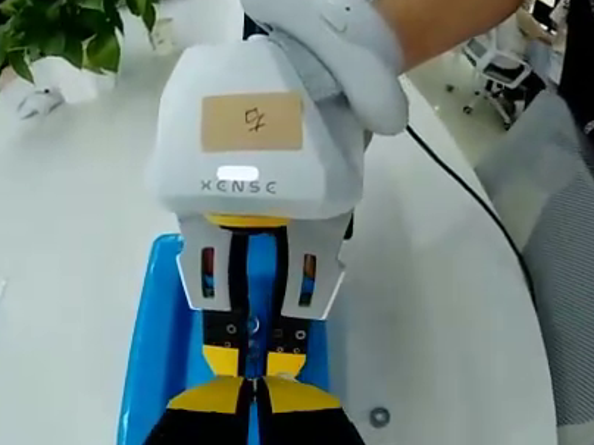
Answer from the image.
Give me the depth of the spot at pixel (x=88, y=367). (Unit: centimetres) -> It's 19 cm away.
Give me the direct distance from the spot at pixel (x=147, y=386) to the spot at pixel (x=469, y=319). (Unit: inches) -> That's roughly 10 in.
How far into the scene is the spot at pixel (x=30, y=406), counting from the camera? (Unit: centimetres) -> Somewhere near 15 cm.
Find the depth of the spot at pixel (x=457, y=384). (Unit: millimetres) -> About 203 mm from the camera.
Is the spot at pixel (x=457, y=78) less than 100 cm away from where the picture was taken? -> no
